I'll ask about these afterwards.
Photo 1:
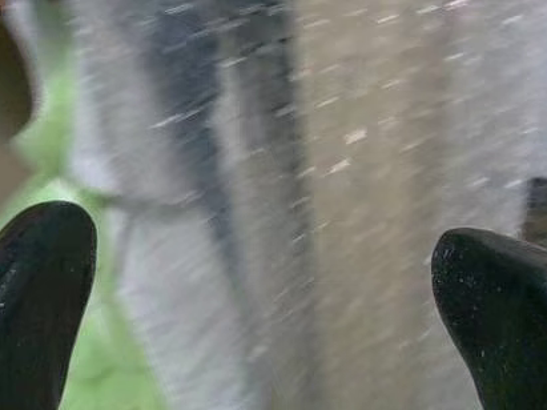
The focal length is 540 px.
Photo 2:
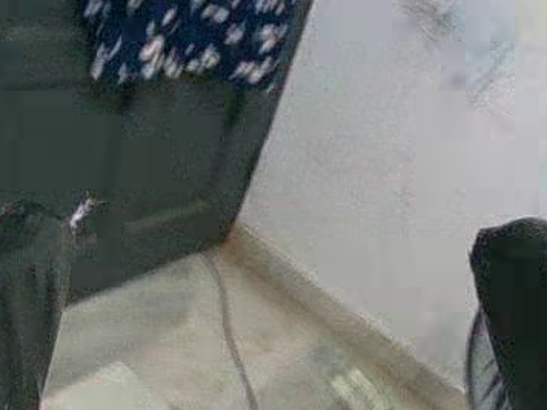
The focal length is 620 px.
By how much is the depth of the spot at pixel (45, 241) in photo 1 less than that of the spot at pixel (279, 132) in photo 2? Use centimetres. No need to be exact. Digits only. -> 127
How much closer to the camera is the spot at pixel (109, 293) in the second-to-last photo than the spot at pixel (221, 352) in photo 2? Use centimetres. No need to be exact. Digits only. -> 61
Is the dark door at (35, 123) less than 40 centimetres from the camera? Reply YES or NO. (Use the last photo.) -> NO
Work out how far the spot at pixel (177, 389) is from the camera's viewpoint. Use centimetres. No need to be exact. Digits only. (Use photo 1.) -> 56
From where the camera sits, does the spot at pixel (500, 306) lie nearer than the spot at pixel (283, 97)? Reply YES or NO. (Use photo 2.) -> YES
